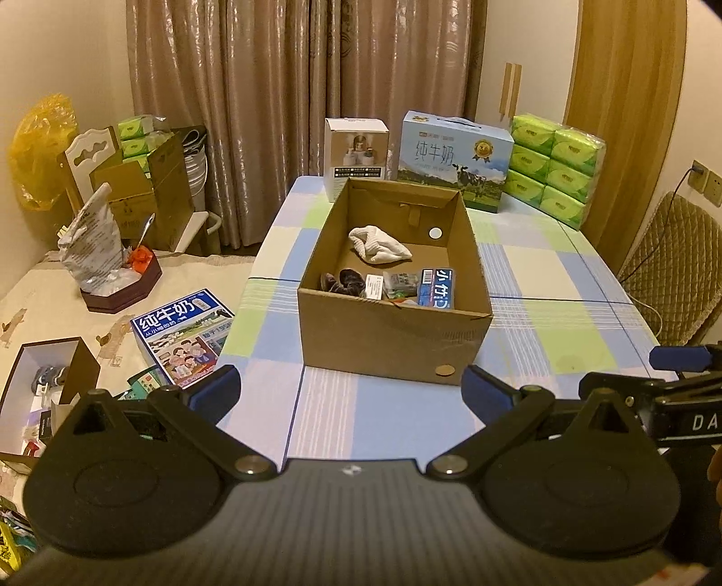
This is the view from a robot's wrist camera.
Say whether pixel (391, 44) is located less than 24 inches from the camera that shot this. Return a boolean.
false

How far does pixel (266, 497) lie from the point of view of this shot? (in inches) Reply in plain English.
The camera is 2.0 inches from pixel (266, 497).

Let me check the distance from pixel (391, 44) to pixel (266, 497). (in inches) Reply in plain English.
roughly 66.9 inches

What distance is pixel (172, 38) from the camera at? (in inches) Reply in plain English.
Pixel (172, 38) sits about 47.5 inches away.

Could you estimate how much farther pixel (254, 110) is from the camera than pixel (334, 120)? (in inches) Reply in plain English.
Estimated 30.0 inches.

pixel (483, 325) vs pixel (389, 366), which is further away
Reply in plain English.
Pixel (389, 366) is the farther one.

